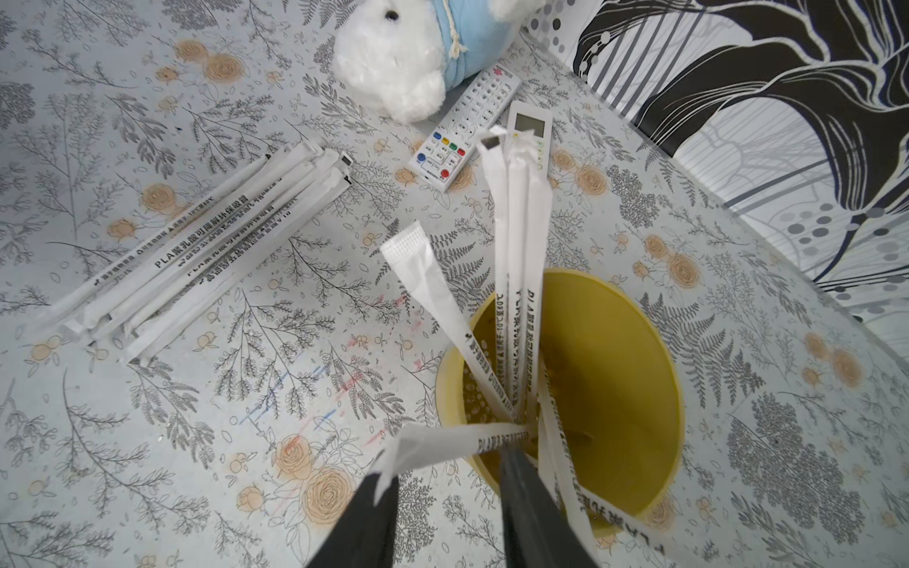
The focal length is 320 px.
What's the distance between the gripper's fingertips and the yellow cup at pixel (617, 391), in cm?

Around 14.1 cm to the yellow cup at pixel (617, 391).

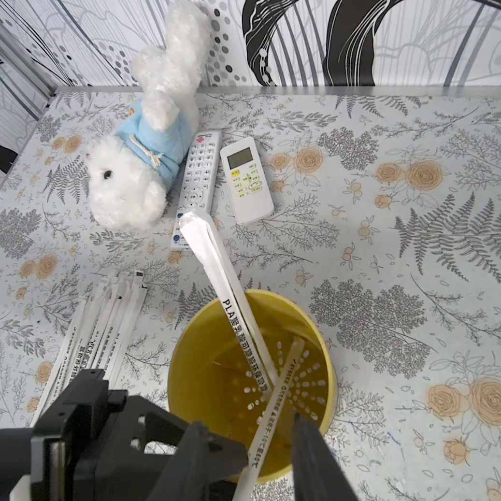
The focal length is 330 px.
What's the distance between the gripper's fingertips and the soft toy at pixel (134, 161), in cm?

Around 39.8 cm to the soft toy at pixel (134, 161).

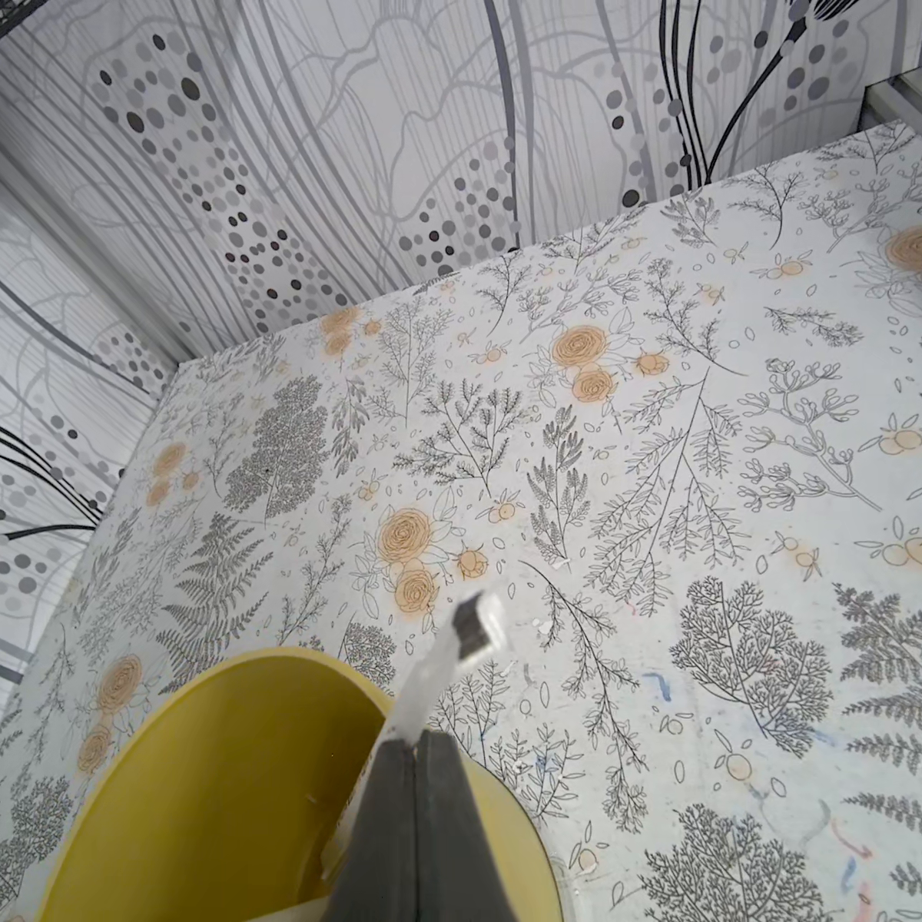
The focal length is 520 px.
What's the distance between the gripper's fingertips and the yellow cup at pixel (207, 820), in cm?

Around 11.3 cm to the yellow cup at pixel (207, 820).

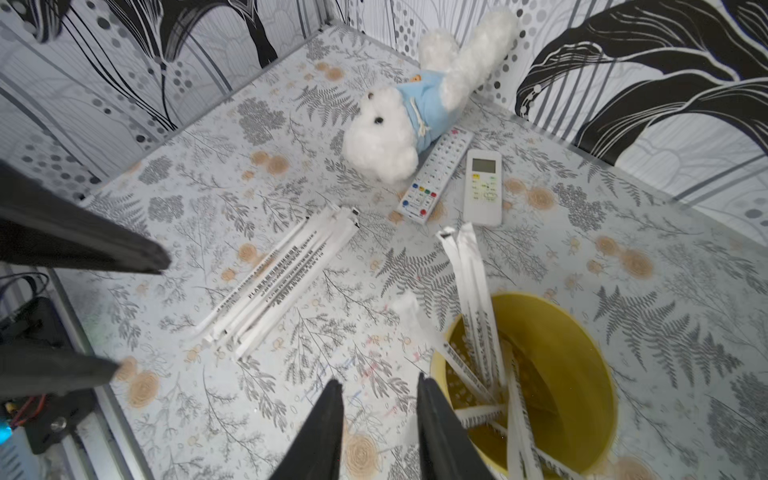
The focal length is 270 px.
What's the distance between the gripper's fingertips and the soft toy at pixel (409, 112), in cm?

Around 36.9 cm to the soft toy at pixel (409, 112).

